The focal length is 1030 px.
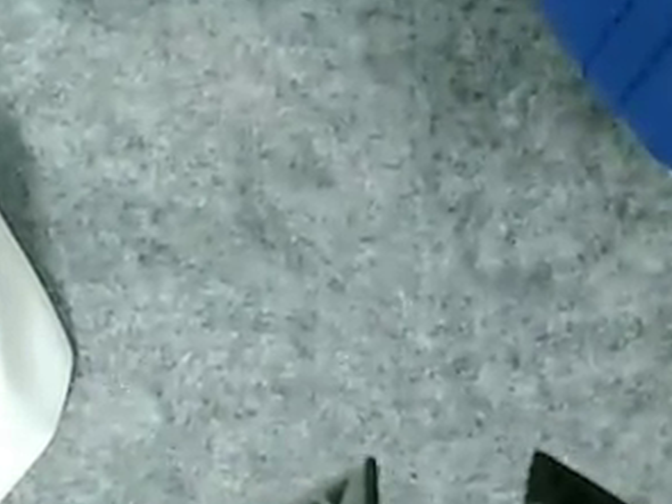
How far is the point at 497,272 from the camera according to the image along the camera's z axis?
0.176 m

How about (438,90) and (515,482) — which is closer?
(438,90)

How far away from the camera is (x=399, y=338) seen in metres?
0.181

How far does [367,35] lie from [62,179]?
55mm

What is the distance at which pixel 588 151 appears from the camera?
0.167 metres

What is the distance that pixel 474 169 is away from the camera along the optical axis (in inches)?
6.66

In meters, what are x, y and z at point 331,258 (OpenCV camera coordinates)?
(-0.001, 0.001, 0.177)

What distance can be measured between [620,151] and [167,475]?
0.101m

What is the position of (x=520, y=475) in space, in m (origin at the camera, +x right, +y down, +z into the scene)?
(0.035, 0.042, 0.190)

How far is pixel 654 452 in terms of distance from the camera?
0.186 m

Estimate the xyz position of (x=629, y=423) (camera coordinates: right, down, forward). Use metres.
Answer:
(0.054, 0.032, 0.185)

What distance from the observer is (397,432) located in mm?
188

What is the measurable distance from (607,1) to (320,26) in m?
0.045

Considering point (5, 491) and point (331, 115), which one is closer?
point (331, 115)

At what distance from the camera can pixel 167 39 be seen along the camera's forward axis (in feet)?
0.540

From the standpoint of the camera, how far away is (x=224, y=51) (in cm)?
16.5

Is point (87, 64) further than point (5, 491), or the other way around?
point (5, 491)

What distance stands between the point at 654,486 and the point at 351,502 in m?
0.093

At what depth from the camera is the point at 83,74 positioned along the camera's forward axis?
0.168m

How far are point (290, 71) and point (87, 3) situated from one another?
0.031 metres

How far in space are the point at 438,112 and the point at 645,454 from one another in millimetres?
76
